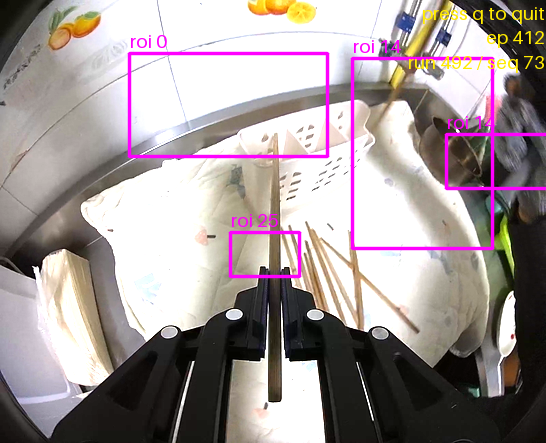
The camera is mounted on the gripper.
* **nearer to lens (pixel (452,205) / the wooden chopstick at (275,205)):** The wooden chopstick at (275,205).
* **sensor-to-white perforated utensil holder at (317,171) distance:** 24.2 centimeters.
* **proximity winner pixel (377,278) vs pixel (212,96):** Pixel (212,96).
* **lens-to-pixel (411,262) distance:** 30.5 centimeters.
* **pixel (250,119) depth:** 28.0 centimeters.
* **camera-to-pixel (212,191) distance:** 32.9 centimeters.
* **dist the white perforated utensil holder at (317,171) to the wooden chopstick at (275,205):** 10.8 centimeters.
